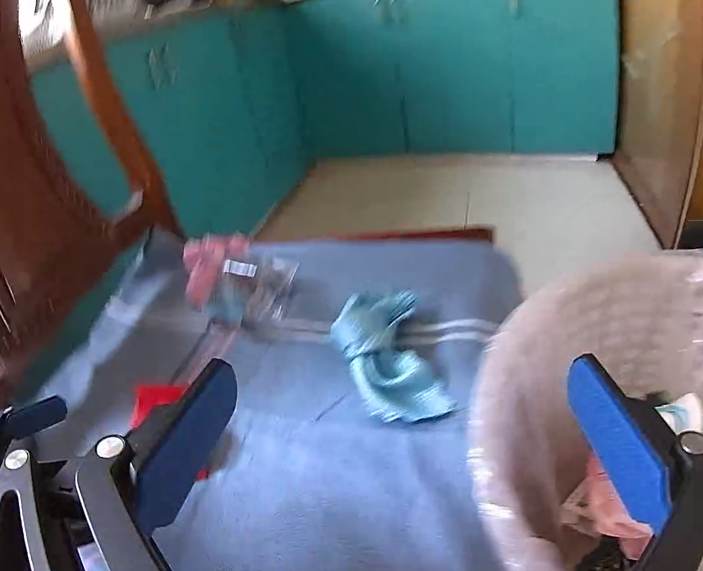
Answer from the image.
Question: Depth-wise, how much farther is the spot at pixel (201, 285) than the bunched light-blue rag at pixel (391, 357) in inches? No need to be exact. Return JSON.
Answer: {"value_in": 4}

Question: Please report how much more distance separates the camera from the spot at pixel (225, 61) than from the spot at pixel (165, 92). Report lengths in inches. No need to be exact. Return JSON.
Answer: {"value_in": 7}

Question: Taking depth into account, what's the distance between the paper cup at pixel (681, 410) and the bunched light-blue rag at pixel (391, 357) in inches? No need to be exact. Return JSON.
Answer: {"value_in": 9}

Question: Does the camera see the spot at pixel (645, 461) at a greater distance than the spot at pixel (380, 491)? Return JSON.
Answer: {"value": false}

